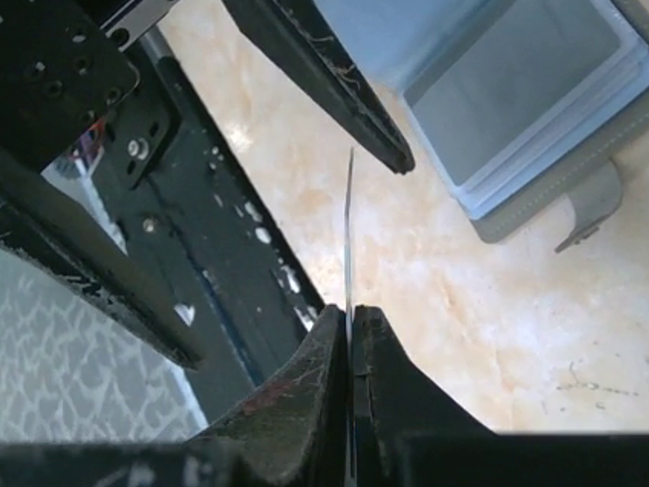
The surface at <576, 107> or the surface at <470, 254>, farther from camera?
surface at <470, 254>
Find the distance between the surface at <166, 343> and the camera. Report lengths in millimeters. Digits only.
152
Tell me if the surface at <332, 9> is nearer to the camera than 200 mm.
no
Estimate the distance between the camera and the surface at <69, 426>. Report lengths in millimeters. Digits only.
533
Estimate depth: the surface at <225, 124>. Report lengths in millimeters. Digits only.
397
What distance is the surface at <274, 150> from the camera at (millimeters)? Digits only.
370
